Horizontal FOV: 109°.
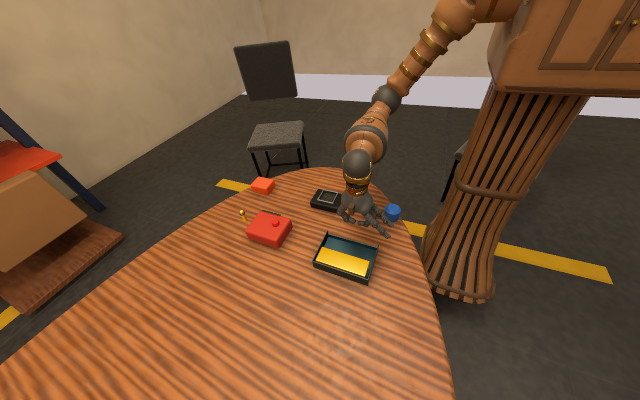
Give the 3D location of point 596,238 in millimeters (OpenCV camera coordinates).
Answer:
(1861, 259, 1560)

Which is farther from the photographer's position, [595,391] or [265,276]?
[595,391]

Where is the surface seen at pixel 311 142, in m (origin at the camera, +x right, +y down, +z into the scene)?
(-0.105, -0.708, 2.854)

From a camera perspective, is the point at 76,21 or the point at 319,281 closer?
the point at 319,281

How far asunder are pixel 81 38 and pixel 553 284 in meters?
4.447

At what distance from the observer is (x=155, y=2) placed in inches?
111.95

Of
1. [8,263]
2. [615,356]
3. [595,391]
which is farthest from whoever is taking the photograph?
[8,263]

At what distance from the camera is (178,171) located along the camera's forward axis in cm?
269.3

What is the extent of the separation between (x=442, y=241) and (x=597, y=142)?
2485 millimetres

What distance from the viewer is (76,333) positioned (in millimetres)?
678

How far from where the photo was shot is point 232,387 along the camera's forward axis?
0.548m

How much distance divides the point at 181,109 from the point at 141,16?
3.538ft

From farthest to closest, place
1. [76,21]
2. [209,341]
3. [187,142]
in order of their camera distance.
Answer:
1. [187,142]
2. [76,21]
3. [209,341]

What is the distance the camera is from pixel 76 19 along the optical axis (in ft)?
7.457

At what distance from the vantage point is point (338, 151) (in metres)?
2.648

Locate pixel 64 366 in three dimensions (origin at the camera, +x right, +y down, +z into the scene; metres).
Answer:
(-0.681, 0.444, 0.618)

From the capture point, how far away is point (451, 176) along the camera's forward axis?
170.7cm

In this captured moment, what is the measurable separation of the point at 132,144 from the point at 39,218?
66.01 inches

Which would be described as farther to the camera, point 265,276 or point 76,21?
point 76,21

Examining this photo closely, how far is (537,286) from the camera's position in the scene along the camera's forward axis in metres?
1.379

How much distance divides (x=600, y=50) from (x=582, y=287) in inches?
60.26

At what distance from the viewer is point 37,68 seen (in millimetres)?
2116

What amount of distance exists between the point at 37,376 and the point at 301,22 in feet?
17.371
